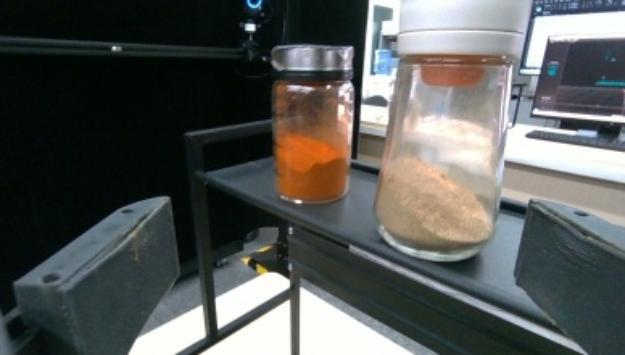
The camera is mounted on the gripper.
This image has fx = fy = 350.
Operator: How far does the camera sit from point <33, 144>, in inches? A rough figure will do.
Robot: 40 in
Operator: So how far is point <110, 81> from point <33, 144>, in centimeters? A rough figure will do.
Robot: 29 cm
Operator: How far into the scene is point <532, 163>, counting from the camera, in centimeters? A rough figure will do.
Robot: 127 cm
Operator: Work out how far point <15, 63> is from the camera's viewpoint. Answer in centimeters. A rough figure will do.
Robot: 95 cm
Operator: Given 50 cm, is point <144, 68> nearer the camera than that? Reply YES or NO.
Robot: NO
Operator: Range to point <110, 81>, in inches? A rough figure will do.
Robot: 44 in
